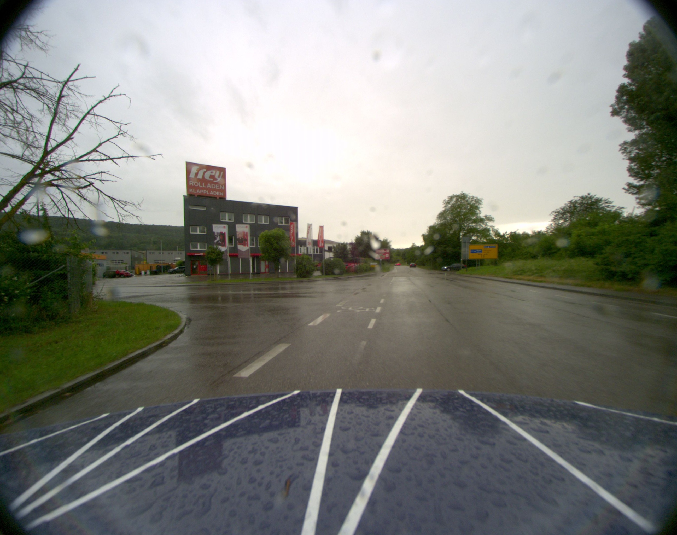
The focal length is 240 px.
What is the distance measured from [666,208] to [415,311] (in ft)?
45.2

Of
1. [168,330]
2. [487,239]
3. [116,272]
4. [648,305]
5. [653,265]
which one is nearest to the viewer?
[168,330]

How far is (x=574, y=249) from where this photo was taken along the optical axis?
21584mm

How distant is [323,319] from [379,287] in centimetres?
978

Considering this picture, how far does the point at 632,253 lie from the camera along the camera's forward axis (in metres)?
10.9

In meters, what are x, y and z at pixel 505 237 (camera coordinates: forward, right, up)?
(37.15, 25.79, 5.03)

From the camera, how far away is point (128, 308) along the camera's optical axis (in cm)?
1088

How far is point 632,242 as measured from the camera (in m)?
11.0

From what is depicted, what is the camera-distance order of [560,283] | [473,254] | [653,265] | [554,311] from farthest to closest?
[473,254]
[560,283]
[653,265]
[554,311]

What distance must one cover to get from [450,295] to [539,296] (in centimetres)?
360

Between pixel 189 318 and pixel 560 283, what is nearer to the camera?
pixel 189 318

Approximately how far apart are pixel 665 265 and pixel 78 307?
21.8 metres

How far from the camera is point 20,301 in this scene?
5990mm

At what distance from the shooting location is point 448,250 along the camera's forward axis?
157 ft

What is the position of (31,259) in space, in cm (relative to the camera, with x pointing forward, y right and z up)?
(728, -945, 32)

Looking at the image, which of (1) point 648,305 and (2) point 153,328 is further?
(1) point 648,305

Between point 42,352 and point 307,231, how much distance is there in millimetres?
25832

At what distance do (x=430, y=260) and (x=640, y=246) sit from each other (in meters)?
54.4

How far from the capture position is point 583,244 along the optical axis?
20.9 m

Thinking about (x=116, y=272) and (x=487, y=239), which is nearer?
(x=487, y=239)

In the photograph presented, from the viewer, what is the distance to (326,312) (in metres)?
8.51

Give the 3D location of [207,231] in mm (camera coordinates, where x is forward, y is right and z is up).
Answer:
(37025, -20605, 6028)

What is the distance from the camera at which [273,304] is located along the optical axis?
11.2 m
